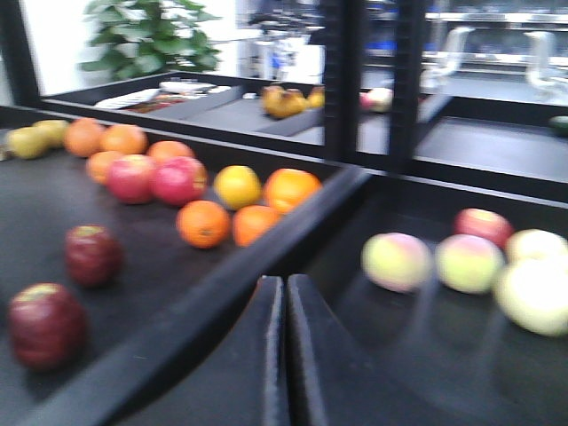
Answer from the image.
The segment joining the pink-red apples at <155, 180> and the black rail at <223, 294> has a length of 0.39 metres.
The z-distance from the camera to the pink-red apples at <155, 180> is 0.80 metres.
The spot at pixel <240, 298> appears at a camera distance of 0.48 metres.
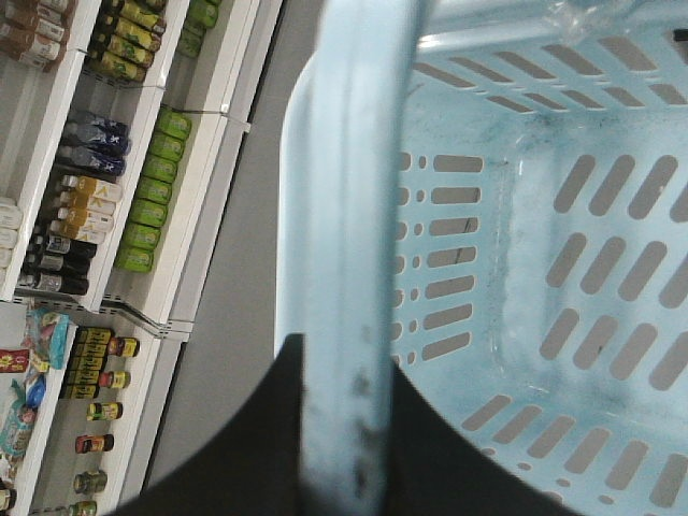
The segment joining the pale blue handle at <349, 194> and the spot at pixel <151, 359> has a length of 2.21 metres.
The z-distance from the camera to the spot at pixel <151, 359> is 2.11 metres.
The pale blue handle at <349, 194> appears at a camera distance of 0.08 metres.
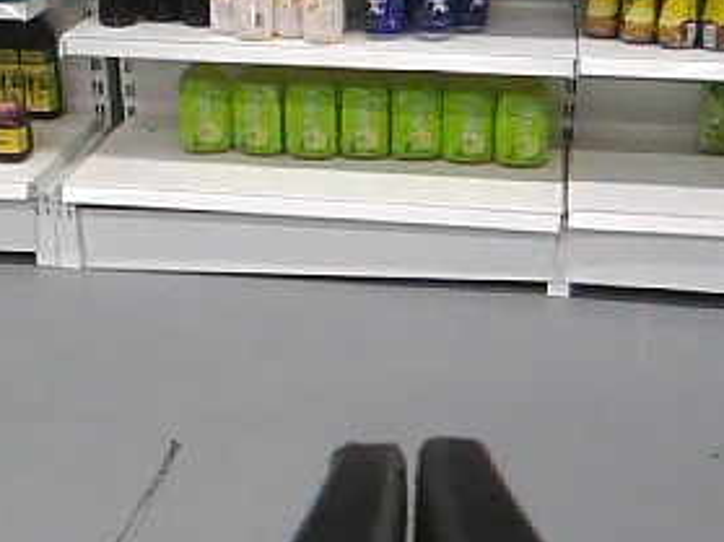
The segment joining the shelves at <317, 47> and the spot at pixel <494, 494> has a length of 2.10 metres.
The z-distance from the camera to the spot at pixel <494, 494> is 0.11 metres.
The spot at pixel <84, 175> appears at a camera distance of 2.33 metres.
